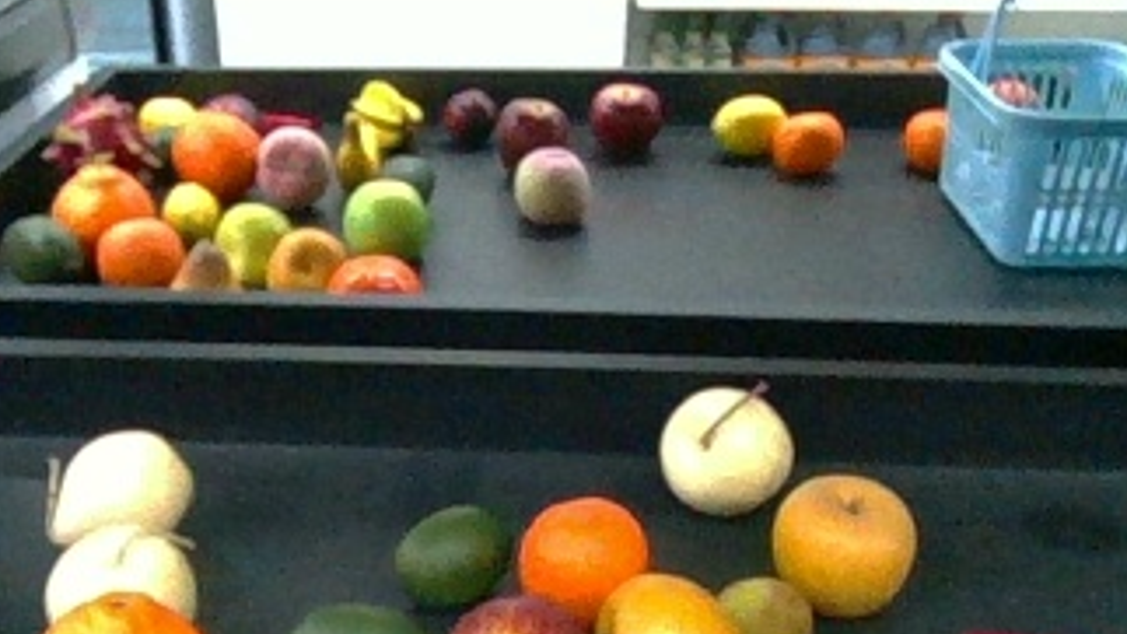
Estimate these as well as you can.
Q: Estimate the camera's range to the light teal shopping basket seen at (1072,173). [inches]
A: 50.6
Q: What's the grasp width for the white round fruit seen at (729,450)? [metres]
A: 0.090
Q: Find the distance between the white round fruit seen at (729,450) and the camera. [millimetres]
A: 937
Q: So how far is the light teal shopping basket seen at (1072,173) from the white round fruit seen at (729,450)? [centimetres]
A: 58.6
